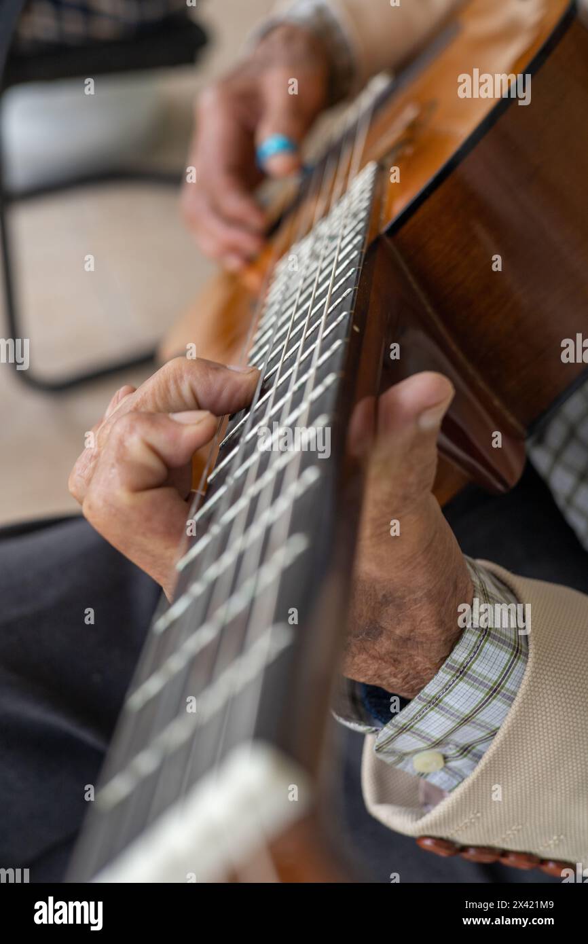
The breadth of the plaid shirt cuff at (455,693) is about 0.069 metres.
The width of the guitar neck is 0.054 metres.
